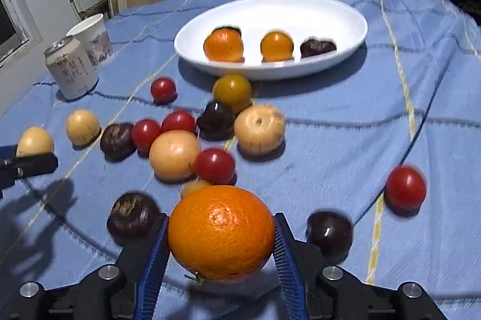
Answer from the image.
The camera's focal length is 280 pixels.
To get the red tomato located at (214, 165) to the orange located at (221, 230), which way does it have to go in the frame: down or up?
Answer:
Down.
In the wrist camera image, does the red tomato located at (214, 165) need to be moved right or left to be at the plate located at (301, 15)?
Answer:
Right.
Looking at the picture, would you say the orange located at (221, 230) is left or right of the cloth located at (428, 96)?
Answer:
Left.
Looking at the frame, which way is the cloth located at (428, 96) from the red tomato located at (214, 165), up or down?
Answer:
Up.
